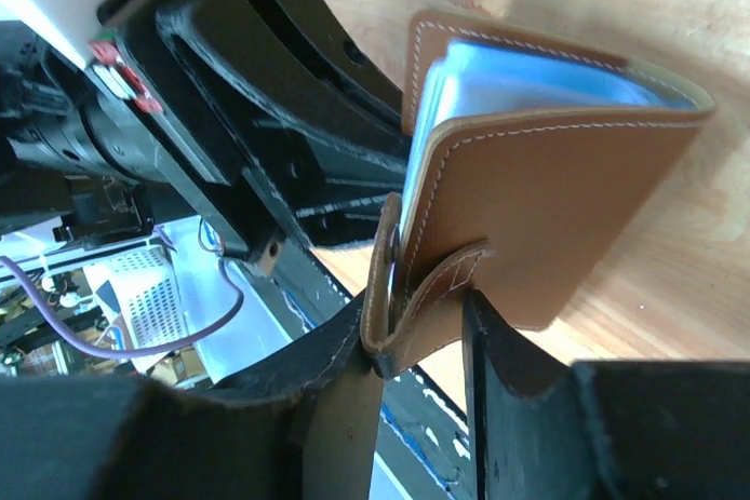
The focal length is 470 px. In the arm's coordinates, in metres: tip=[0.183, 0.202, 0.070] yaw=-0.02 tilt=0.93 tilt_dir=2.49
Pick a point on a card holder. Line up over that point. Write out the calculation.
Card holder: at (540, 176)
Where the gripper would land: (535, 246)
Error right in the image ≈ 0.038 m
Error up in the image ≈ 0.045 m
Image right, in the arm's axes = (cos(yaw), sin(yaw)) = (cos(-0.02), sin(-0.02)) = (1.000, -0.020)
Image up, in the arm's axes = (-sin(yaw), cos(yaw)) = (0.020, 1.000)
Move = error right × image right + error up × image up = 0.038 × (1.000, -0.020) + 0.045 × (0.020, 1.000) = (0.039, 0.044) m
Goal = tip + move = (0.183, 0.202) + (0.039, 0.044) = (0.222, 0.246) m
Distance to move = √(0.039² + 0.044²) = 0.059 m
Lined up before moving (within 0.02 m)? 0.059 ≥ 0.02, so no
